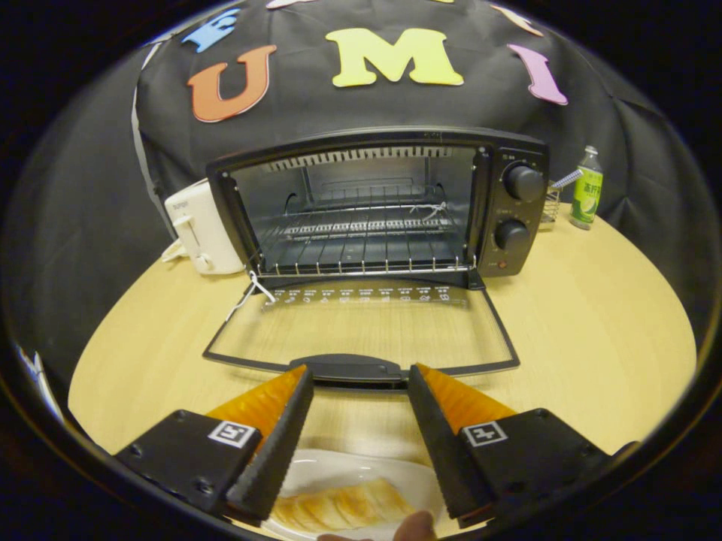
(1) If you measured straight from the white toaster at pixel (204, 226) to point (523, 327) with a ruler, what would you get? I need it in cm.
Solution: ~41.0cm
(2) what depth is the white toaster at pixel (204, 226) at
I need it in cm.
Solution: ~27.2cm
(3) What is the distance between the camera and point (321, 342)? I need it in cm.
Solution: ~22.4cm
(4) Tell me the distance from the viewpoint to the black toaster oven at pixel (380, 207). I need it in cm.
Solution: ~37.2cm
(5) Tell me how far into the scene point (269, 217) sits, measured from the camera. I need it in cm.
Solution: ~29.7cm
(6) What's the range from the camera to point (436, 385)? I need it in cm.
Solution: ~11.1cm
